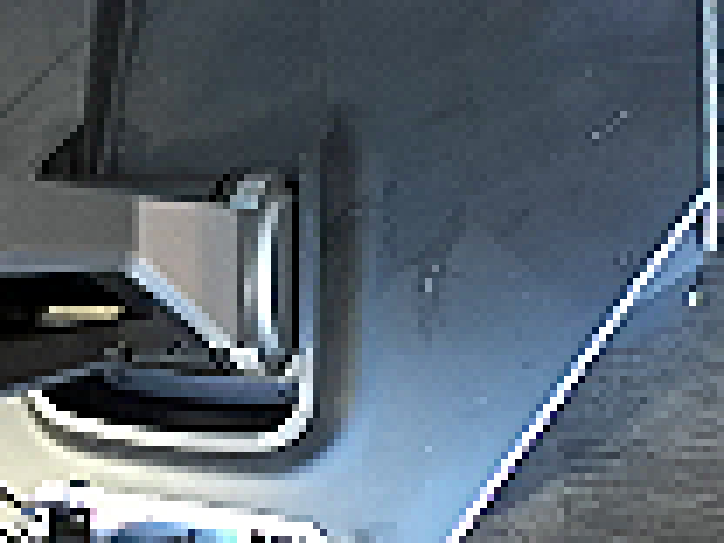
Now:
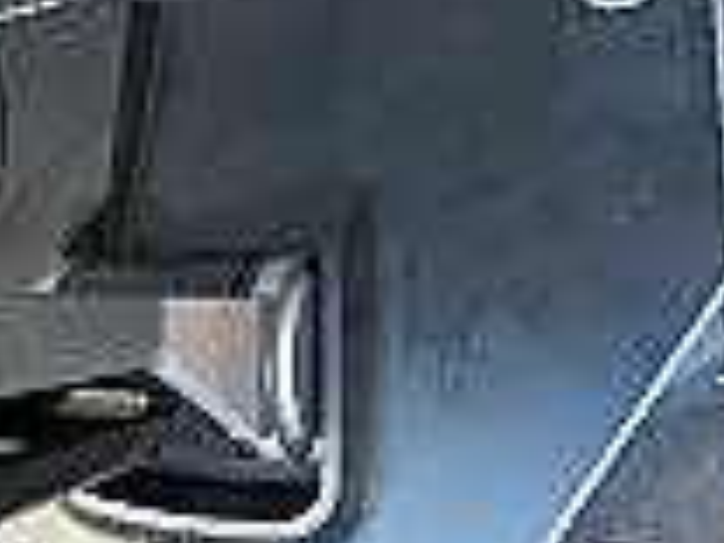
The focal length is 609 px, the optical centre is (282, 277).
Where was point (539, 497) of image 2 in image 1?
[506, 414]
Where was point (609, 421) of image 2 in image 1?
[576, 338]
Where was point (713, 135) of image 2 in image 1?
[696, 53]
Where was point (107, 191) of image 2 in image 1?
[84, 113]
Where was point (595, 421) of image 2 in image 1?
[564, 337]
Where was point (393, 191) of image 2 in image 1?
[374, 110]
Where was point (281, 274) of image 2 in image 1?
[260, 189]
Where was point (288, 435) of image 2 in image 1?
[267, 350]
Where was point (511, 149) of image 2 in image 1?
[493, 67]
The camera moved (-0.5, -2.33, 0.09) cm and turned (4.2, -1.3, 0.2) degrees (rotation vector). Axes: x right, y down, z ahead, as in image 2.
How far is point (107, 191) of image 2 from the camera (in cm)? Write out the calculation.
Match in image 1: (84, 113)
Lens distortion: small
Without the rotation = (84, 113) rotated by (-4.2, 1.3, -0.2) degrees = (102, 162)
Shift in y = 162 - 191 = -29 px
Pixels from centre = 162 - 277 = -115 px
Depth = (focal length * move down - pixels from centre * move ahead) / shift = (609 * (-2.33) - (-115) * 0.09) / (-29) = (-1418.97 - (-10.35)) / (-29) = -1408.62 / (-29) = 48.6 cm
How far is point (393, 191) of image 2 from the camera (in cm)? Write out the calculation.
Match in image 1: (374, 110)
Lens distortion: small
Without the rotation = (374, 110) rotated by (-4.2, 1.3, -0.2) degrees = (386, 156)
Shift in y = 156 - 191 = -35 px
Pixels from centre = 156 - 277 = -121 px
Depth = (focal length * move down - pixels from centre * move ahead) / shift = (609 * (-2.33) - (-121) * 0.09) / (-35) = (-1418.97 - (-10.89)) / (-35) = -1408.08 / (-35) = 40.2 cm
